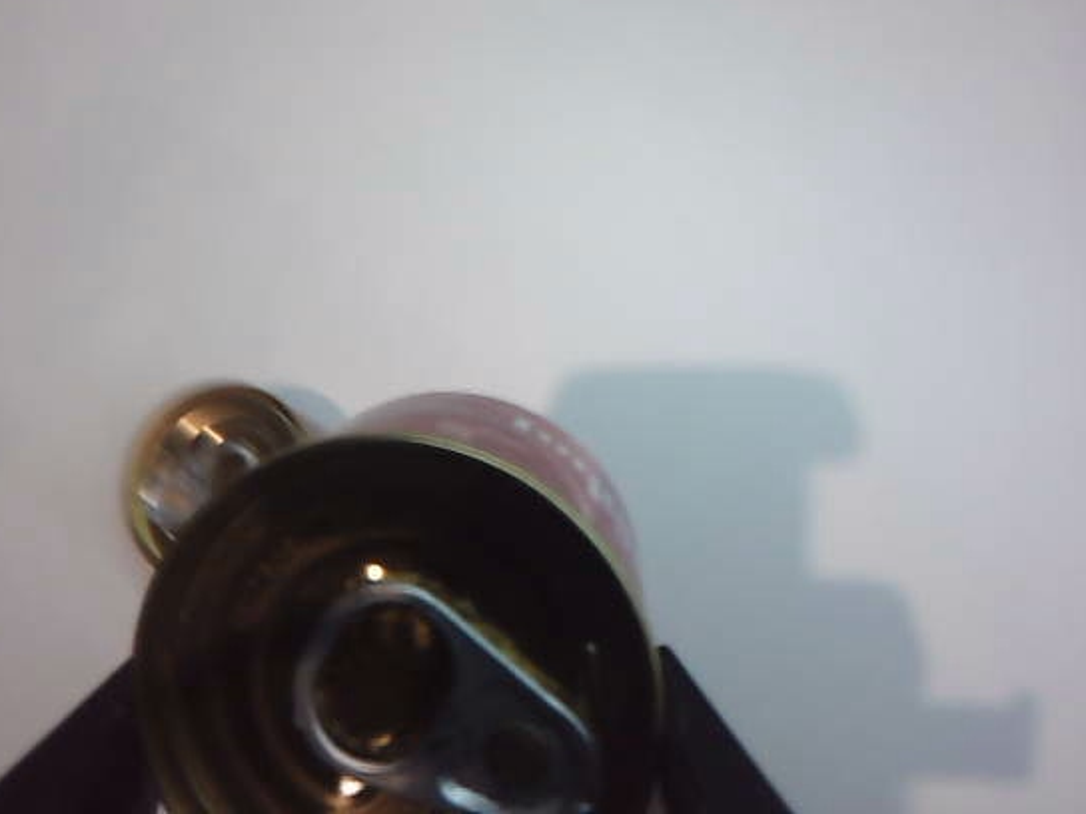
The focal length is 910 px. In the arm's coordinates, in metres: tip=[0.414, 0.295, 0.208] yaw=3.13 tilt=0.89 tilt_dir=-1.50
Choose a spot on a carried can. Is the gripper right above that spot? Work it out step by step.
Carried can: at (406, 655)
Spot straight below the gripper: (409, 685)
Gap right in the image ≈ 0.001 m
Gap up in the image ≈ 0.003 m
Image right, in the arm's axes = (cos(yaw), sin(yaw)) = (cos(3.13), sin(3.13)) = (-1.000, 0.012)
Image up, in the arm's axes = (-sin(yaw), cos(yaw)) = (-0.012, -1.000)
Move = gap right * image right + gap up * image up = 0.001 * (-1.000, 0.012) + 0.003 * (-0.012, -1.000) = (-0.001, -0.003) m
Target = tip + move = (0.414, 0.295) + (-0.001, -0.003) = (0.413, 0.292) m
Length of the move = sqrt((-0.001)^2 + (-0.003)^2) = 0.003 m
Lined up (within 0.02 m)? 0.003 < 0.02, so yes
